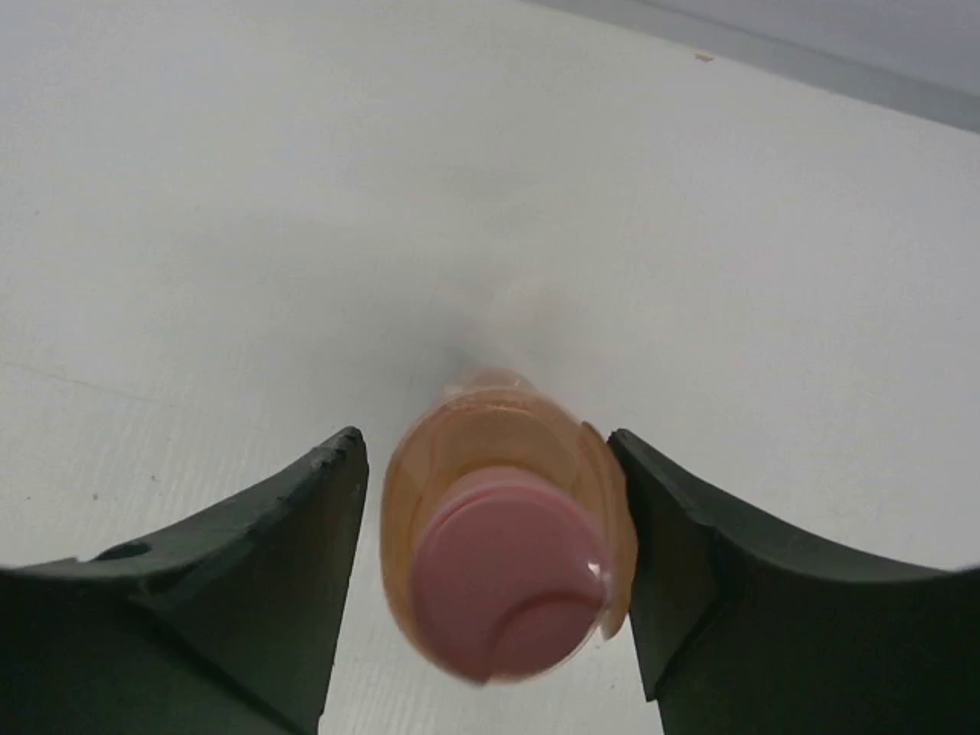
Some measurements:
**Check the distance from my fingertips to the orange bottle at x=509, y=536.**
Distance is 0.056 meters.

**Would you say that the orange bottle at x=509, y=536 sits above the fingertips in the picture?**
No.

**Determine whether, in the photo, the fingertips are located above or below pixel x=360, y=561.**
In the photo, the fingertips are above pixel x=360, y=561.

